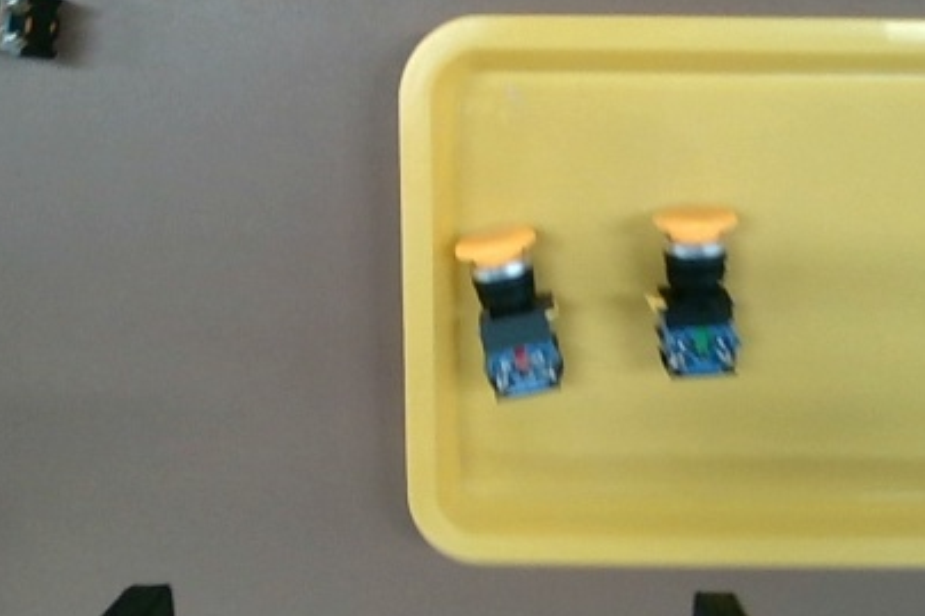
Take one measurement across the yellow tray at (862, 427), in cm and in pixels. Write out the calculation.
Real size ≈ 26.9 cm
Edge pixels: (772, 19), (772, 566)
Size in pixels = 566 - 19 = 547 px
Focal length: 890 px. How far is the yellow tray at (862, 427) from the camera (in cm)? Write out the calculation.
Depth = focal length × real size / size in pixels = 890 × 26.9 / 547 = 43.8 cm
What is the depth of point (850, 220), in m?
0.43
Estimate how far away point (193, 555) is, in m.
0.48
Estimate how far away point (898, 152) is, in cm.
42.4
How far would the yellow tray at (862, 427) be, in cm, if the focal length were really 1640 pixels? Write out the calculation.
Depth = focal length × real size / size in pixels = 1640 × 26.9 / 547 = 80.7 cm
